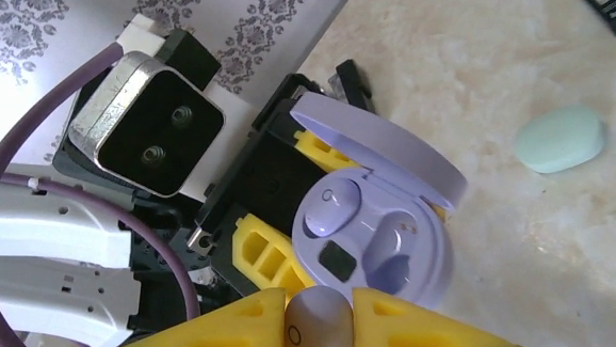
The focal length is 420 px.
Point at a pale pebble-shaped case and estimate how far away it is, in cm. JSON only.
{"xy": [558, 139], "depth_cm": 29.8}
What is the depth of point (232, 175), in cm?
18.0
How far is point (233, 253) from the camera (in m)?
0.160
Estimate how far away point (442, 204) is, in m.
0.109
